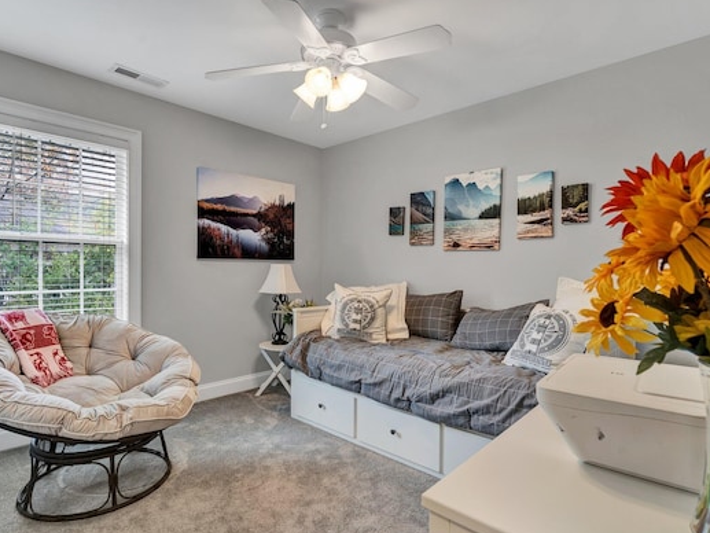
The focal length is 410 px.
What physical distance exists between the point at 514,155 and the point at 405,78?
1001mm

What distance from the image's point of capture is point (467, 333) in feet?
9.59

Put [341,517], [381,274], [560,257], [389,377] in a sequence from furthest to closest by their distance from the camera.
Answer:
[381,274], [560,257], [389,377], [341,517]

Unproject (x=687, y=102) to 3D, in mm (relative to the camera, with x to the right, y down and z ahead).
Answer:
(1928, -954, 2494)

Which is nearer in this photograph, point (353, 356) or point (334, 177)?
point (353, 356)

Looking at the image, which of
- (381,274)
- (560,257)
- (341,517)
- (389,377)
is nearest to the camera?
(341,517)

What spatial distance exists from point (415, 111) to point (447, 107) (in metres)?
0.26

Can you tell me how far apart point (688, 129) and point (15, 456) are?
14.6 feet

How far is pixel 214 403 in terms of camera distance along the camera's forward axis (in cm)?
336

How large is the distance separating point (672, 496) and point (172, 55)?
3005mm

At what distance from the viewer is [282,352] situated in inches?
127

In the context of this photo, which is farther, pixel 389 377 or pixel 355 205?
pixel 355 205

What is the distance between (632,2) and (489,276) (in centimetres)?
183

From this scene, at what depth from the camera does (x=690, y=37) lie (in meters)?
2.43

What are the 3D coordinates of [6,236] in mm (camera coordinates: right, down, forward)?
(-2191, -185, 2469)

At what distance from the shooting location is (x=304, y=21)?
5.82 ft

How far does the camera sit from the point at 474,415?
209 centimetres

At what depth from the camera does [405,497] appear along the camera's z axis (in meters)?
2.07

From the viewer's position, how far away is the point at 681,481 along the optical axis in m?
0.70

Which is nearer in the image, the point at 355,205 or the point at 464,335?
the point at 464,335

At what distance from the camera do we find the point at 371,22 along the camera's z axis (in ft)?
7.19

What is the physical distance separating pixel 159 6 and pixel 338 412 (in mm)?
2584

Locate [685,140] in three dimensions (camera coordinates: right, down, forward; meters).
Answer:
(1.92, -0.73, 2.49)
